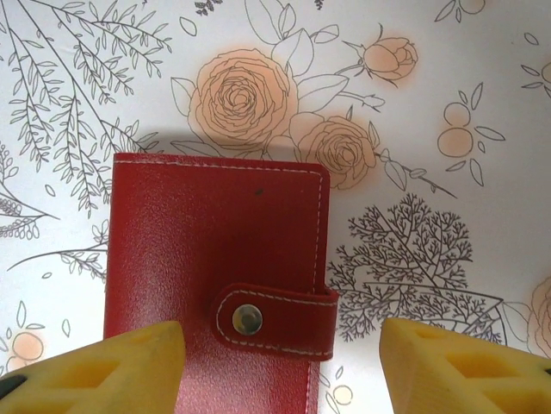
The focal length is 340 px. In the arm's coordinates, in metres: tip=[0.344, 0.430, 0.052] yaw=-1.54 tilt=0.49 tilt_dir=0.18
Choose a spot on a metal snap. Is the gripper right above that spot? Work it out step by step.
Metal snap: pixel (247, 315)
Spot straight below the gripper: (285, 320)
Offset right in the picture ≈ -0.012 m
Offset up in the picture ≈ 0.002 m
Picture right, in the arm's axes = (cos(yaw), sin(yaw)) = (cos(-1.54), sin(-1.54)) = (0.031, -1.000)
Picture up, in the arm's axes = (-sin(yaw), cos(yaw)) = (1.000, 0.031)
Move = offset right * picture right + offset up * picture up = -0.012 * (0.031, -1.000) + 0.002 * (1.000, 0.031) = (0.002, 0.012) m
Target = tip + move = (0.344, 0.430) + (0.002, 0.012) = (0.346, 0.442) m
Distance to move = sqrt(0.002^2 + 0.012^2) = 0.012 m
Lined up (within 0.02 m)? 0.012 < 0.02, so yes
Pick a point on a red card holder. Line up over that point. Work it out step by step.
Red card holder: pixel (219, 239)
Spot straight below the gripper: (285, 320)
Offset right in the picture ≈ -0.021 m
Offset up in the picture ≈ 0.026 m
Picture right, in the arm's axes = (cos(yaw), sin(yaw)) = (cos(-1.54), sin(-1.54)) = (0.031, -1.000)
Picture up, in the arm's axes = (-sin(yaw), cos(yaw)) = (1.000, 0.031)
Move = offset right * picture right + offset up * picture up = -0.021 * (0.031, -1.000) + 0.026 * (1.000, 0.031) = (0.025, 0.022) m
Target = tip + move = (0.344, 0.430) + (0.025, 0.022) = (0.369, 0.452) m
Distance to move = sqrt(0.025^2 + 0.022^2) = 0.033 m
Lined up to begin with (within 0.02 m)? 0.033 >= 0.02, so no
